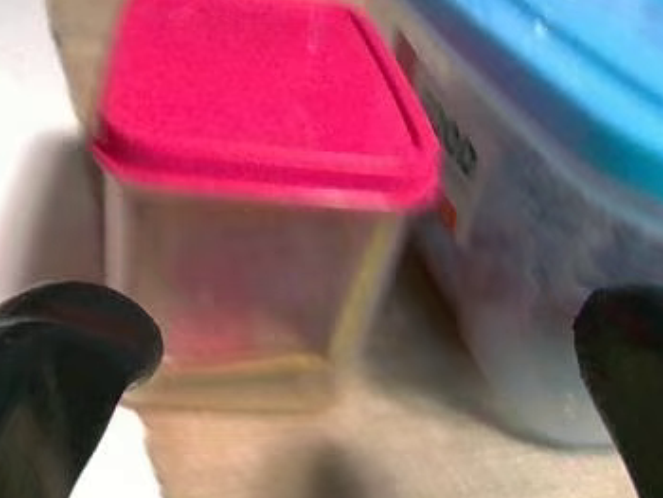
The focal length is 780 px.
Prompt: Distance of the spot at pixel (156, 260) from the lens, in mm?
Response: About 144 millimeters

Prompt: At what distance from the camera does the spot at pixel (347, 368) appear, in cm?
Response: About 18.1 centimeters

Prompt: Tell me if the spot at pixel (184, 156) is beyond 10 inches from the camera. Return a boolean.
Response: False

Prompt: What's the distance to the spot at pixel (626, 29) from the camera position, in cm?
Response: About 18.9 centimeters

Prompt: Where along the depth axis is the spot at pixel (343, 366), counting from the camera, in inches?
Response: About 7.0 inches

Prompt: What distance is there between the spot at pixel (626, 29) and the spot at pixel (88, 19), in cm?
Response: About 23.6 centimeters

